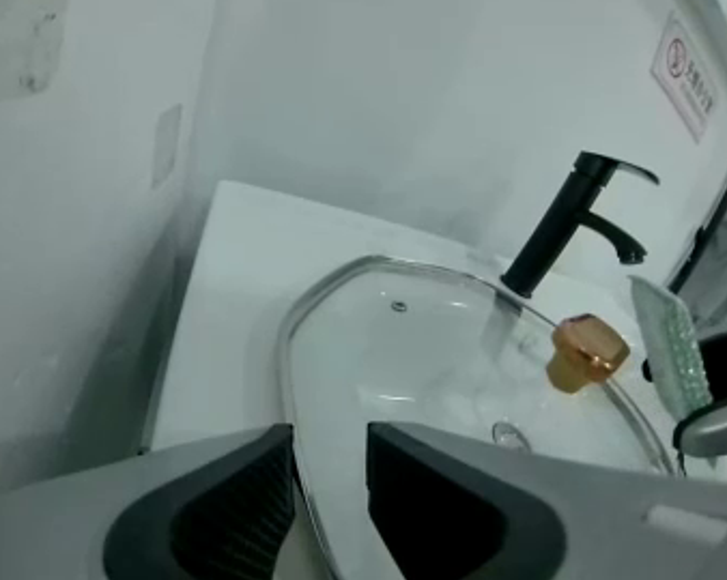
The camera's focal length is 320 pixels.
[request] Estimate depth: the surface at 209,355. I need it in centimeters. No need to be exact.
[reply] Around 14cm
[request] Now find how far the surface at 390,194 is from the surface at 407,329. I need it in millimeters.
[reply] Around 193mm
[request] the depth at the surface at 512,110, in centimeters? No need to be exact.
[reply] Around 34cm
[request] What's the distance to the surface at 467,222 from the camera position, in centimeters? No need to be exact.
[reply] Around 42cm
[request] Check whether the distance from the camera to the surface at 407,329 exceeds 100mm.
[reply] Yes
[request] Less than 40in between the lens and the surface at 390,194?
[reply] Yes
